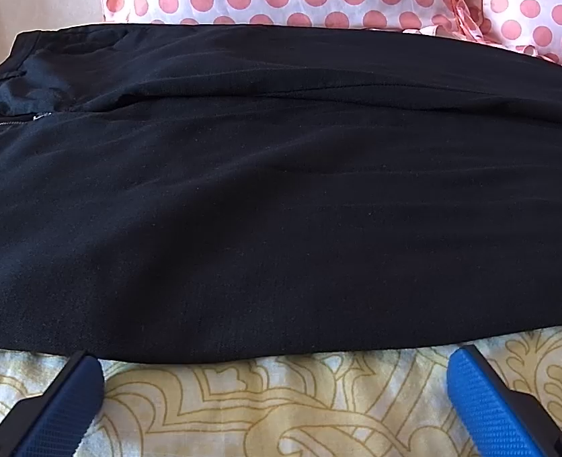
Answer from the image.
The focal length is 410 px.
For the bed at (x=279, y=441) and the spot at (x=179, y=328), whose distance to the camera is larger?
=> The spot at (x=179, y=328).
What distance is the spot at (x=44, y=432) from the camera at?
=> ~7.0cm.
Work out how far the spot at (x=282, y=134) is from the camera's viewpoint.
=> ~21.9cm.
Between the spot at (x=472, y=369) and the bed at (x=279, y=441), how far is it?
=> ~5.2cm.
